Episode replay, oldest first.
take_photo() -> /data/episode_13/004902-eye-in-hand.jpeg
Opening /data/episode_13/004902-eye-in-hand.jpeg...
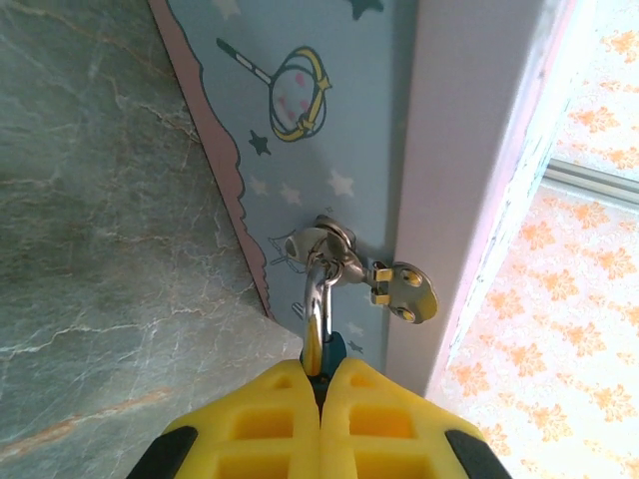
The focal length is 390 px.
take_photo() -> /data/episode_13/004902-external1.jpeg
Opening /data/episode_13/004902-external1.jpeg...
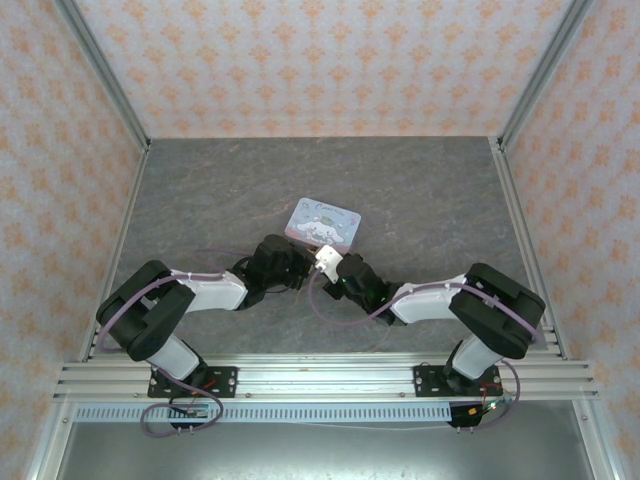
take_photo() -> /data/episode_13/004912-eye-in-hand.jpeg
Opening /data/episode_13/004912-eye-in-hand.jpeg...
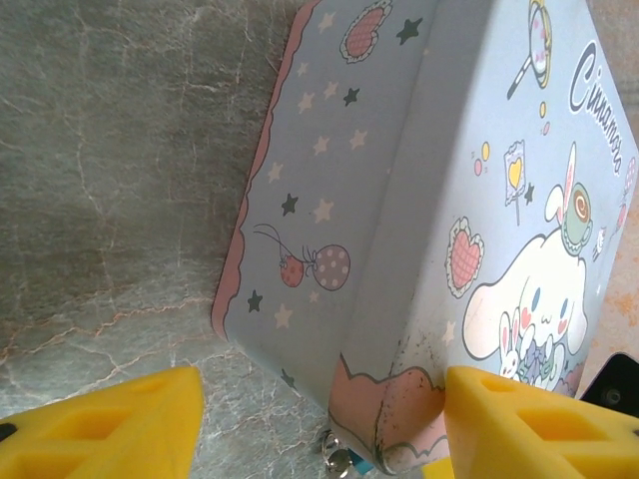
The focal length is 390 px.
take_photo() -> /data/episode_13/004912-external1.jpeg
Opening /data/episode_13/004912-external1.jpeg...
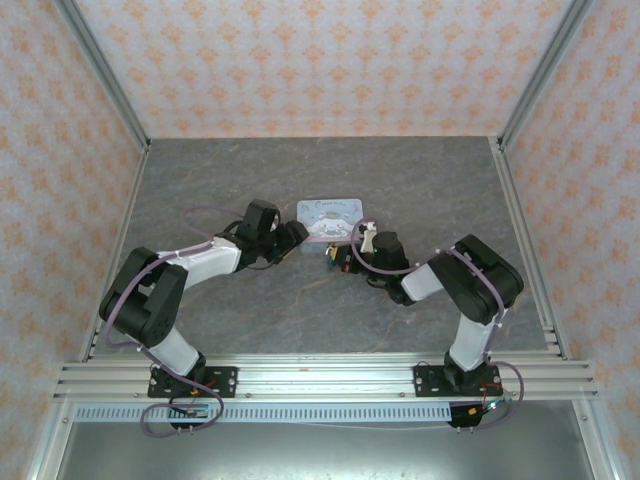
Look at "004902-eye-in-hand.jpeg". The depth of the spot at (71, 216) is 3 inches.
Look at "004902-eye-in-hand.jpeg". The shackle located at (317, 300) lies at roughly 3 inches from the camera.
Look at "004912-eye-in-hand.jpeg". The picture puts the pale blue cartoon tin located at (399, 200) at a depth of 3 inches.
